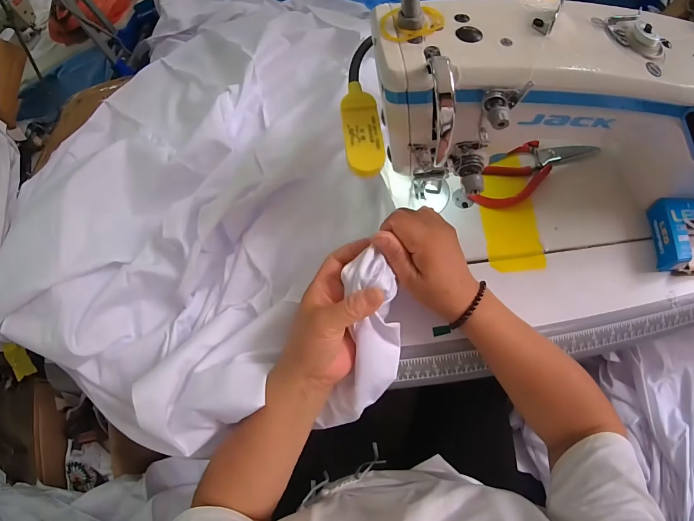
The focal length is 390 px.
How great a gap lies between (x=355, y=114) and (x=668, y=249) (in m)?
0.368

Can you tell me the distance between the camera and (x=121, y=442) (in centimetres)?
57.9

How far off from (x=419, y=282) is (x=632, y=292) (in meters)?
0.256

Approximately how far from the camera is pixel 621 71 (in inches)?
7.21

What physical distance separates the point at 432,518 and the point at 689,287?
39.3 cm

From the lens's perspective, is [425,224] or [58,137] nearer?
[425,224]

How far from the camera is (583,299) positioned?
13.79 inches

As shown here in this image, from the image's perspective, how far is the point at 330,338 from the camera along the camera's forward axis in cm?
30.1

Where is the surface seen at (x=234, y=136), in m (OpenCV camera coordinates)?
(-0.155, -0.170, 0.497)

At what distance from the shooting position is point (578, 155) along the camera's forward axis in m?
0.399

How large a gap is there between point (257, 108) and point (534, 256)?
408 mm

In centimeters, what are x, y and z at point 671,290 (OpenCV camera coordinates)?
(37.6, 3.4, 33.3)

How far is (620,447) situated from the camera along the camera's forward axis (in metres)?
0.239

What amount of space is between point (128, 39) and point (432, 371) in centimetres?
98.3

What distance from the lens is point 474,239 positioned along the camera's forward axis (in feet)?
1.310

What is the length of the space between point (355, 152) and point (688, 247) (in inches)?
14.95

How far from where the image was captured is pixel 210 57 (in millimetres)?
576

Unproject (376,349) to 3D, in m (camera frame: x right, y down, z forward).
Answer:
(0.025, 0.075, 0.322)

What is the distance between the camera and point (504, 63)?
20.0 cm
